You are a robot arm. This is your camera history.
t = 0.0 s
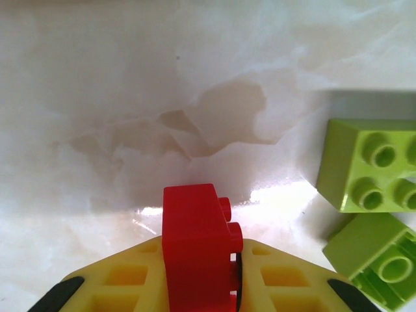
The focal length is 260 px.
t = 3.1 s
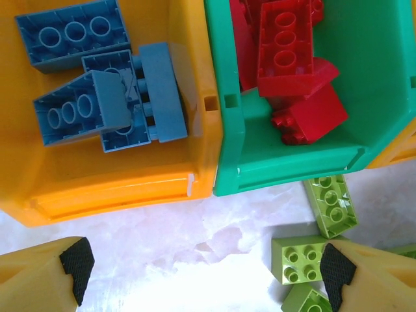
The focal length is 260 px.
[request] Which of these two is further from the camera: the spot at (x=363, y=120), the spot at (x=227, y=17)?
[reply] The spot at (x=363, y=120)
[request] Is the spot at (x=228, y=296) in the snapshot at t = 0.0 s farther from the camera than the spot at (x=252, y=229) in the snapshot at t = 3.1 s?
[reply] No
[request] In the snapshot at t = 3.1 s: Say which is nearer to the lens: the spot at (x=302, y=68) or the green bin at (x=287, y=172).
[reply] The spot at (x=302, y=68)
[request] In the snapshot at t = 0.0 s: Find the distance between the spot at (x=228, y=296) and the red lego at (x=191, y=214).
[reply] 2.7 centimeters
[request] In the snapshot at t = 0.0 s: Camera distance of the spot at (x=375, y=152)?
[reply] 8.3 centimeters
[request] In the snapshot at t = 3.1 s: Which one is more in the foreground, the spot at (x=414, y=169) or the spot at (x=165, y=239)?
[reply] The spot at (x=165, y=239)
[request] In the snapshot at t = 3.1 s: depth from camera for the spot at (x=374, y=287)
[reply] 6.6 centimeters
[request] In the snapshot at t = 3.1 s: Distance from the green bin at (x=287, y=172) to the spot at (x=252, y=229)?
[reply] 6.5 centimeters
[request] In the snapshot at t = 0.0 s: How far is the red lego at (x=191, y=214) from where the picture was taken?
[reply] 8.1 centimeters
